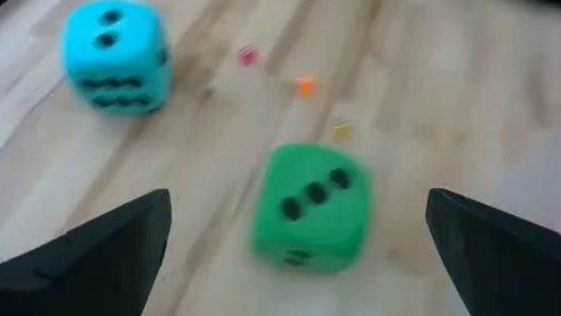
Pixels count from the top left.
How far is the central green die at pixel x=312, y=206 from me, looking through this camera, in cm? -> 25.0 centimetres
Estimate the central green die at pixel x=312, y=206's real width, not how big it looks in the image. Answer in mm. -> 76 millimetres
